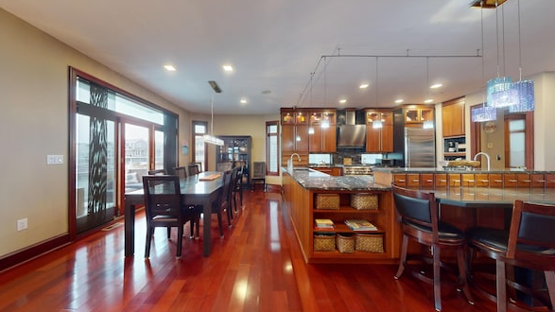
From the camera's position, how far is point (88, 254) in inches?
107

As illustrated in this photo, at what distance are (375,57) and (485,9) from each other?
123 centimetres

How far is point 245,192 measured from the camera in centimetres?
700

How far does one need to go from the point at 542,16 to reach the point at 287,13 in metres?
2.68

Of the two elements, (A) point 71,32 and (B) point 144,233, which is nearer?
(A) point 71,32

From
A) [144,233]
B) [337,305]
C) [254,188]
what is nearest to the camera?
[337,305]

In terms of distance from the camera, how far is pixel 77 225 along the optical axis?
3234mm

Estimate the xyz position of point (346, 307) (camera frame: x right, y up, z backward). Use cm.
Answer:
(55, -120, -171)

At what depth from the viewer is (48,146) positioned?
2.79 m

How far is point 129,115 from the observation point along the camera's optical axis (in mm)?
4436

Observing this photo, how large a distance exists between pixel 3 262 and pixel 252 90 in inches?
165

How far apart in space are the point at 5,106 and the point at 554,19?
594cm

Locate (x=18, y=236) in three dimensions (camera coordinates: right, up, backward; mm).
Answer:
(-2840, -882, -2474)

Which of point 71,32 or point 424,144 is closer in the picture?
point 71,32

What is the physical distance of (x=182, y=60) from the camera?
10.9 ft

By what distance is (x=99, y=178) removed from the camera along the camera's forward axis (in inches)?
146

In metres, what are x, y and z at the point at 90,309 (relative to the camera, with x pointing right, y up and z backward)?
(-1.45, -1.19, -1.75)

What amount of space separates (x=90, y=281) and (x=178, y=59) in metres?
2.91

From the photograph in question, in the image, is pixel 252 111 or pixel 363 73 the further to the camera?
pixel 252 111

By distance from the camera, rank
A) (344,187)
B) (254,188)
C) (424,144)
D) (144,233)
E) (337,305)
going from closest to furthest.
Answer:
(337,305), (344,187), (144,233), (424,144), (254,188)

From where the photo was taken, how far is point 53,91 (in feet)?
9.29

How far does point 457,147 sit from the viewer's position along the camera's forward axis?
5.52 m

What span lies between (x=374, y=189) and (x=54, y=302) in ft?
9.93
